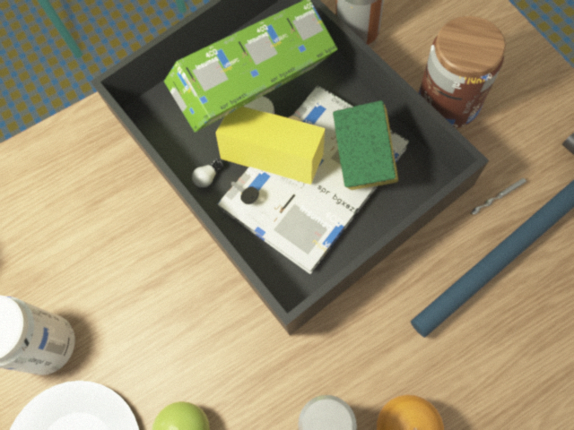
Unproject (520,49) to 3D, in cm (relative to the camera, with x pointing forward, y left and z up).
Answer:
(80.3, -32.3, 22.9)

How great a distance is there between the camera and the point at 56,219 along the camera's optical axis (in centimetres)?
75.8

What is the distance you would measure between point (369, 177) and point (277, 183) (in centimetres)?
12.1

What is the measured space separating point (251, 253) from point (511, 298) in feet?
1.037

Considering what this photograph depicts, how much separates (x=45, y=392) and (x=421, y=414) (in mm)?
422

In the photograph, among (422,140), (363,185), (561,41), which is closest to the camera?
(363,185)

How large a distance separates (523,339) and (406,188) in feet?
0.738

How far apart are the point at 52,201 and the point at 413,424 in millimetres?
527

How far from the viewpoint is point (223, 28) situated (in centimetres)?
81.8

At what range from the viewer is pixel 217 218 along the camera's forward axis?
2.433ft

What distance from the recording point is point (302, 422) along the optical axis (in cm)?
52.7

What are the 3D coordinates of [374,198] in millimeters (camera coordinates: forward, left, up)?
(738, -111, 21)

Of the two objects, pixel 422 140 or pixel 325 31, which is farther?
pixel 422 140

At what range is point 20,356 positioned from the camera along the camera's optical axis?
0.589 meters

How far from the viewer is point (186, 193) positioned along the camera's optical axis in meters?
0.677

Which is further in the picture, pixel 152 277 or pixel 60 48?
pixel 60 48

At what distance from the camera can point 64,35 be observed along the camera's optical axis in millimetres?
1826

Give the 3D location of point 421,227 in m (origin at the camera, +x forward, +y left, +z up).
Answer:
(0.717, -0.167, -0.015)

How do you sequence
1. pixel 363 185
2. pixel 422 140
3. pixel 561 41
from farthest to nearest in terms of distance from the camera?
pixel 561 41 → pixel 422 140 → pixel 363 185

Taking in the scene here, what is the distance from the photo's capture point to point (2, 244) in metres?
0.751

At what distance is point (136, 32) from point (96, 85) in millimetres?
1330

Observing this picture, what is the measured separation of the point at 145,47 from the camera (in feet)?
2.467
